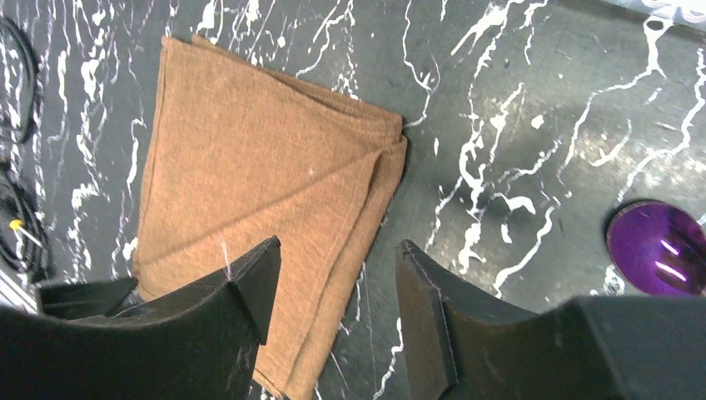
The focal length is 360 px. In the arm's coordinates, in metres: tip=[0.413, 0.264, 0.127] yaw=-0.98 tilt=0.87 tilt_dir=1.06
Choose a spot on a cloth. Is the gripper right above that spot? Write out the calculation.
Cloth: at (275, 156)
Where the gripper would land: (415, 211)
Offset right in the image ≈ -0.113 m
Offset up in the image ≈ 0.037 m
Image right, in the arm's axes = (cos(yaw), sin(yaw)) = (cos(-0.98), sin(-0.98)) = (0.557, -0.830)
Image up, in the arm's axes = (-sin(yaw), cos(yaw)) = (0.830, 0.557)
Move = offset right × image right + offset up × image up = -0.113 × (0.557, -0.830) + 0.037 × (0.830, 0.557) = (-0.032, 0.114) m
Goal = tip + move = (0.413, 0.264) + (-0.032, 0.114) = (0.381, 0.378) m
Distance to move = √((-0.032)² + 0.114²) = 0.118 m
Lined up (within 0.02 m)? 0.118 ≥ 0.02, so no
